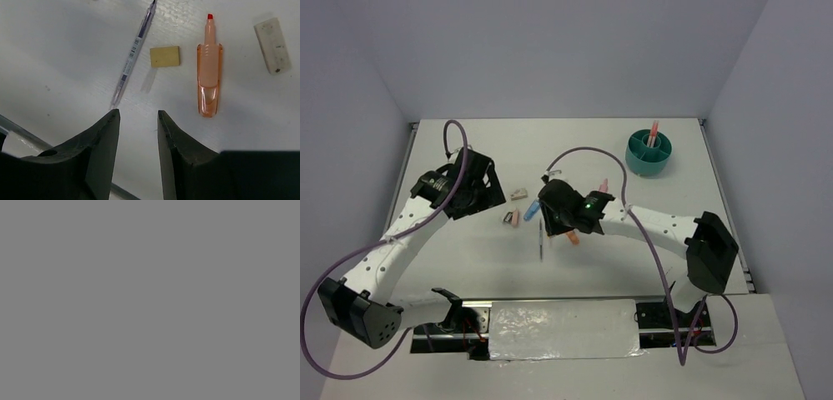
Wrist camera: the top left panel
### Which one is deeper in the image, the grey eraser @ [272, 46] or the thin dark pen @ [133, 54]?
the thin dark pen

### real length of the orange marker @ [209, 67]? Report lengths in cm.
11.3cm

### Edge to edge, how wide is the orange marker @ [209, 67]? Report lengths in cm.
2.6cm

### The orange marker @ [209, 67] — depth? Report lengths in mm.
231mm

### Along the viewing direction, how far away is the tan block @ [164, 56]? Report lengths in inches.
9.5in

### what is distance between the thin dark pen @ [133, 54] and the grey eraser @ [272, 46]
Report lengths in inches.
5.9in

